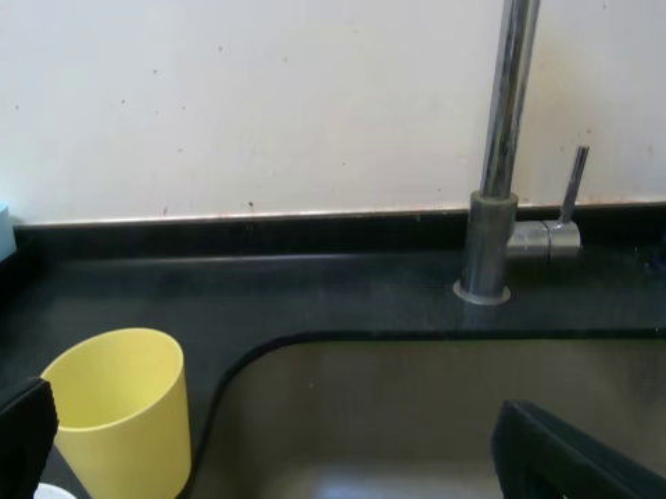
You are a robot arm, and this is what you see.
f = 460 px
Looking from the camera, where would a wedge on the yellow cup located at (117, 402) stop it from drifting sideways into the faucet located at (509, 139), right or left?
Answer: Right.
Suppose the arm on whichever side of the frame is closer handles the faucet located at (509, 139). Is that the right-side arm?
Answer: Yes.
